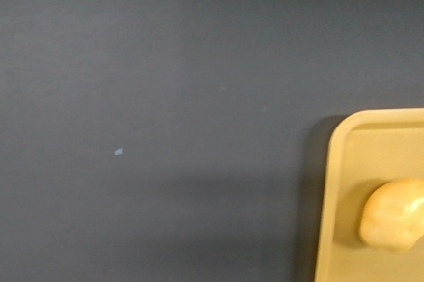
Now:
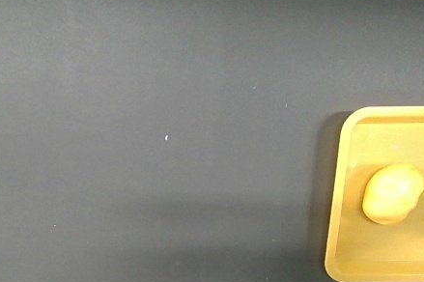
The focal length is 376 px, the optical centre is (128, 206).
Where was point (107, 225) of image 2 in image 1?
[54, 250]
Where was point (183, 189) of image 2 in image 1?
[142, 209]
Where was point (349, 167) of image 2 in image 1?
[342, 182]
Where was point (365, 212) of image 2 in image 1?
[363, 239]
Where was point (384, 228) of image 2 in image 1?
[387, 256]
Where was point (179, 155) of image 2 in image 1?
[134, 168]
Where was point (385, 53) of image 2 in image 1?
[390, 41]
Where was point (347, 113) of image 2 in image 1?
[339, 117]
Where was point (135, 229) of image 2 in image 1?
[86, 255]
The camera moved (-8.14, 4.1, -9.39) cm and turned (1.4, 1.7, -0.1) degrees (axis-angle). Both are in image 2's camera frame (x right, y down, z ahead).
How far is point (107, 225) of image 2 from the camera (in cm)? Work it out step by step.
In image 1: (54, 250)
Lens distortion: small
Without the rotation = (54, 250) rotated by (-1.4, -1.7, 0.1) degrees = (42, 260)
Shift in x = 42 - 107 = -65 px
Pixels from centre = 42 - 128 = -86 px
Depth = (focal length * move right - pixels from centre * move ahead) / shift = (376 * (-8.14) - (-86) * (-9.39)) / (-65) = (-3060.64 - 807.54) / (-65) = -3868.18 / (-65) = 59.5 cm
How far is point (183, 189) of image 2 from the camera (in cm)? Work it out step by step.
In image 1: (142, 209)
Lens distortion: small
Without the rotation = (142, 209) rotated by (-1.4, -1.7, 0.1) degrees = (131, 218)
Shift in x = 131 - 183 = -52 px
Pixels from centre = 131 - 128 = 3 px
Depth = (focal length * move right - pixels from centre * move ahead) / shift = (376 * (-8.14) - 3 * (-9.39)) / (-52) = (-3060.64 - (-28.17)) / (-52) = -3032.47 / (-52) = 58.3 cm
